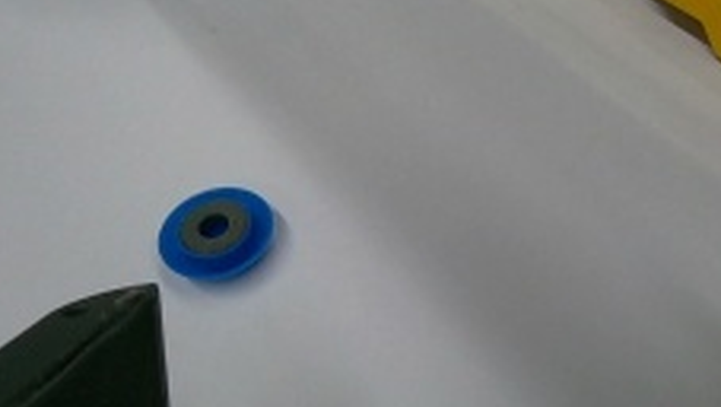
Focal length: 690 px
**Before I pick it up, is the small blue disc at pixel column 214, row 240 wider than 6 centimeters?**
No

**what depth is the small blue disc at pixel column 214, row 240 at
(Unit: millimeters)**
173

